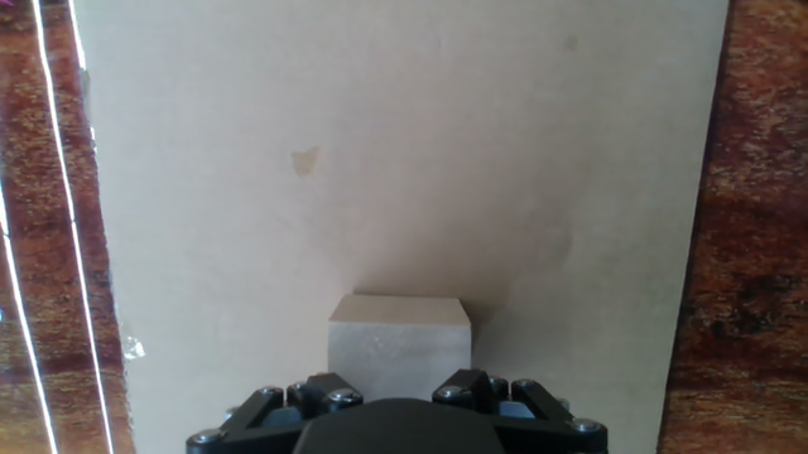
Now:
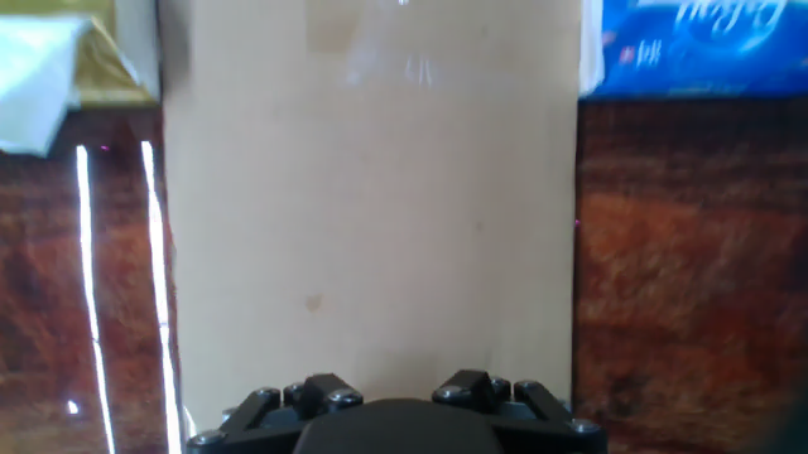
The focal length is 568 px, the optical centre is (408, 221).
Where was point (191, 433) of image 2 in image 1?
[139, 345]
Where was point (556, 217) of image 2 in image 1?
[692, 32]
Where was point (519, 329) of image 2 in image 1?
[615, 209]
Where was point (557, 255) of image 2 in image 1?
[687, 94]
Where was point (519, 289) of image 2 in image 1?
[622, 148]
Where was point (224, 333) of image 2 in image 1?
[176, 208]
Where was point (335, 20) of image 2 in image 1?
out of view
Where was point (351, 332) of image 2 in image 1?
[364, 209]
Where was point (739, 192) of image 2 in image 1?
out of view
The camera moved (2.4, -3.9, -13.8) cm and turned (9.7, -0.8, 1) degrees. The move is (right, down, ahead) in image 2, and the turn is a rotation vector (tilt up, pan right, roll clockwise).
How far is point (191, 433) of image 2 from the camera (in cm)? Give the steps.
In image 1: (139, 345)
Lens distortion: small
Corrected for the turn = (139, 345) rotated by (-9.7, 0.8, -1) degrees = (138, 454)
Parallax in x = 138 − 191 = -53 px
Pixels from centre = 138 − 408 = -270 px
Depth = (focal length × move right − pixels from centre × move ahead) ÷ parallax = (568 × 2.4 − (-270) × (-13.8)) ÷ (-53) = (1363.2 − 3726) ÷ (-53) = -2362.8 ÷ (-53) = 44.6 cm
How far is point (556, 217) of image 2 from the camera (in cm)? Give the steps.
In image 1: (692, 32)
Lens distortion: small
Corrected for the turn = (692, 32) rotated by (-9.7, 0.8, -1) degrees = (688, 128)
Parallax in x = 688 − 556 = 132 px
Pixels from centre = 688 − 408 = 280 px
Depth = (focal length × move right − pixels from centre × move ahead) ÷ parallax = (568 × 2.4 − 280 × (-13.8)) ÷ 132 = (1363.2 − (-3864)) ÷ 132 = 5227.2 ÷ 132 = 39.6 cm
